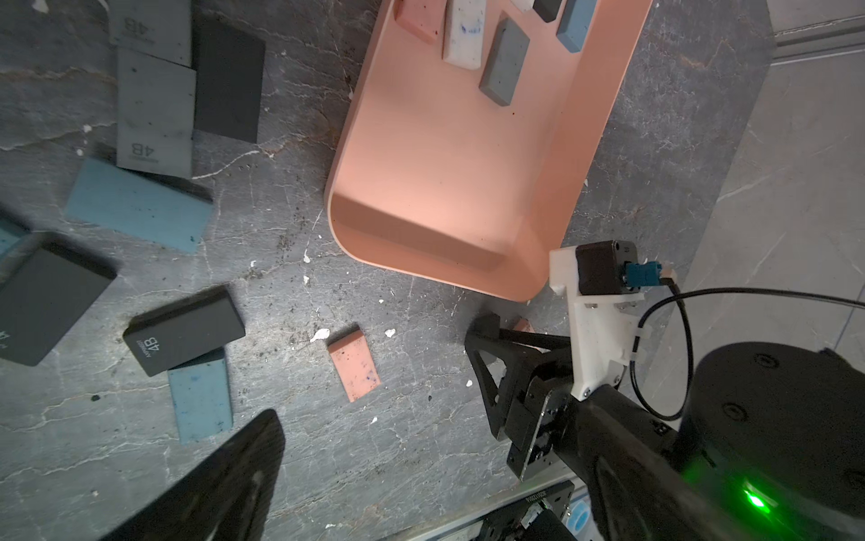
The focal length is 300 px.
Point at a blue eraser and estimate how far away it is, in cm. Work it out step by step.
Location: (115, 199)
Edges: (130, 234), (149, 179)
Span in pixels = √((149 − 130)² + (234 − 179)²) = 58 px
True span ≈ 2.4 cm
Depth = focal length × true span / span in pixels = 300 × 2.4 / 58 = 12.4 cm
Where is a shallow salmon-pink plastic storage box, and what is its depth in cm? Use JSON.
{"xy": [454, 183], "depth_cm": 22.2}
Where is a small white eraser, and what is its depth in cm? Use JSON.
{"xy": [470, 53], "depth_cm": 19.3}
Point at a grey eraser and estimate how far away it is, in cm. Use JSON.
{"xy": [509, 49], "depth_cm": 20.6}
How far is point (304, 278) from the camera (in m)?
0.19
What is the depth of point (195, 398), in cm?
16.2
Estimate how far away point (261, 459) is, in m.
0.09
